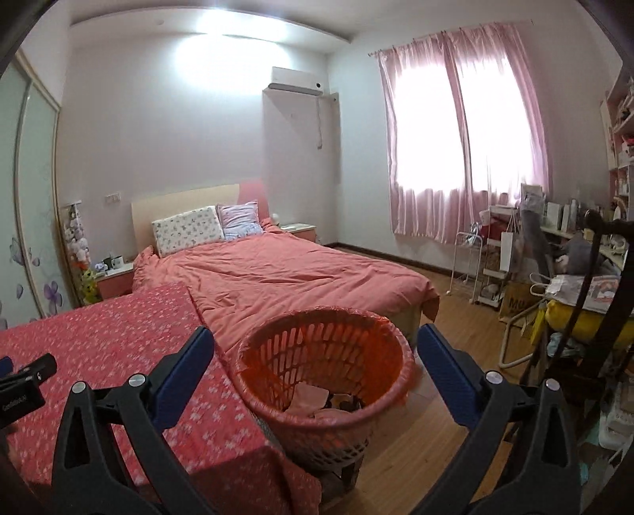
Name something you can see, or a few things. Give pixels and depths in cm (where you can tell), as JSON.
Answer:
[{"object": "salmon cover", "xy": [285, 277], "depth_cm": 128.7}, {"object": "orange slatted trash basket", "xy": [328, 380], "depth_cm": 48.9}, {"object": "cluttered desk", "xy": [559, 233]}, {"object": "white rack", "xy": [471, 265], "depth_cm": 196.2}]

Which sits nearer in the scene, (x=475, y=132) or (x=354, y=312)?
(x=354, y=312)

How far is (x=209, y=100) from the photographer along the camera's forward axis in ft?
6.55

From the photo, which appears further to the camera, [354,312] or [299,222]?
[299,222]

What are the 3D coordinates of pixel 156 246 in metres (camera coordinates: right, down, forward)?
(-1.472, -0.109, 1.881)

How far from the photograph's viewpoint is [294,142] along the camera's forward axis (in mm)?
2730

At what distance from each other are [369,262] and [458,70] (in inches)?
78.98

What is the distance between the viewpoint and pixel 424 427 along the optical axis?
0.76 metres

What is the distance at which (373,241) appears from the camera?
294.9 cm

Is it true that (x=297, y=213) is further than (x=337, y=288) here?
Yes

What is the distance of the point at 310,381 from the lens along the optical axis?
1.578ft

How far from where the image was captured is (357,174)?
2.90 meters

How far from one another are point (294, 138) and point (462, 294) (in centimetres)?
250.3

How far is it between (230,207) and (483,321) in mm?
2436

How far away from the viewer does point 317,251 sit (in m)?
1.70

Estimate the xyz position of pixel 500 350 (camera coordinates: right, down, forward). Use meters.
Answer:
(1.100, 0.556, 1.089)

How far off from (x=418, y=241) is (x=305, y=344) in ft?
7.53

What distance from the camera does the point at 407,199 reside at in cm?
236.4
